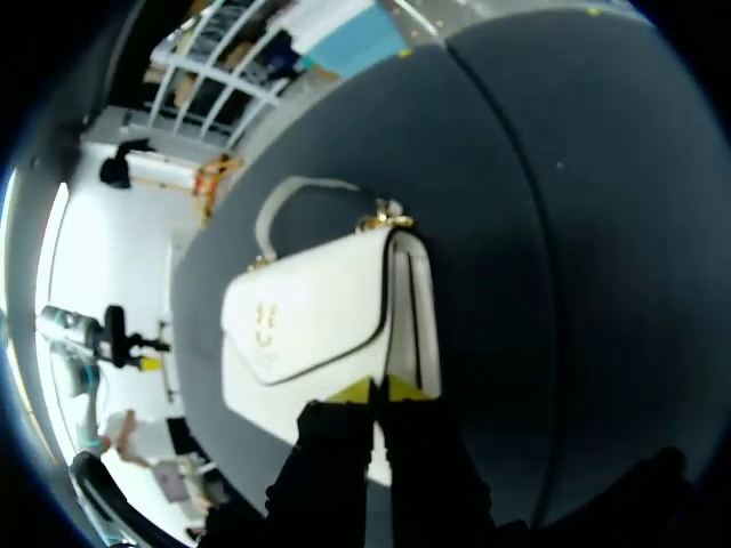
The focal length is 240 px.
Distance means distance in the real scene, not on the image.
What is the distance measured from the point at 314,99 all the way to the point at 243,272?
81.99 inches

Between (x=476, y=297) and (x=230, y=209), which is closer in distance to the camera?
(x=476, y=297)

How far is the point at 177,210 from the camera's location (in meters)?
2.170

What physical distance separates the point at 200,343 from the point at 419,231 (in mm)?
552

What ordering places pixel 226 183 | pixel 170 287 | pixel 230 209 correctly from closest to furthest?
pixel 230 209, pixel 170 287, pixel 226 183

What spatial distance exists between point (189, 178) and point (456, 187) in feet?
11.910

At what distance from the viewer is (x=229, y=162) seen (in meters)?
2.410

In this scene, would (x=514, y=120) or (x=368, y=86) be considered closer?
(x=514, y=120)

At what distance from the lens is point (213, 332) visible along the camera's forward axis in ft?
1.253

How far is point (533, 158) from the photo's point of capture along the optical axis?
0.372 feet

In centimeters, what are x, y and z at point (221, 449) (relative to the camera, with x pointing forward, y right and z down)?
(39.7, -38.0, 40.0)

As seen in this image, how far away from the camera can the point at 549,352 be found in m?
0.105

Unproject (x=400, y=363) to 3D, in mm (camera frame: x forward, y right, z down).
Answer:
(110, 11, 37)

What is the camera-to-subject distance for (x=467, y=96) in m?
0.138

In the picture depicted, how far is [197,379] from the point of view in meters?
0.480

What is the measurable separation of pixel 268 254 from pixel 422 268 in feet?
0.641

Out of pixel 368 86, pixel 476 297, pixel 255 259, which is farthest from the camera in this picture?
pixel 255 259

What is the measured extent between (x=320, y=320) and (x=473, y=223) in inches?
4.14

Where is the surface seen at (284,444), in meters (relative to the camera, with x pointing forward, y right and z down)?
(0.231, -0.111, 0.192)

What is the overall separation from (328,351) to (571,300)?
13.3 centimetres

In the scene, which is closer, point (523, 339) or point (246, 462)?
point (523, 339)

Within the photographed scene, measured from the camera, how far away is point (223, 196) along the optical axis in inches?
100.48

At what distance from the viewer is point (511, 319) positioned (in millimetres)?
120
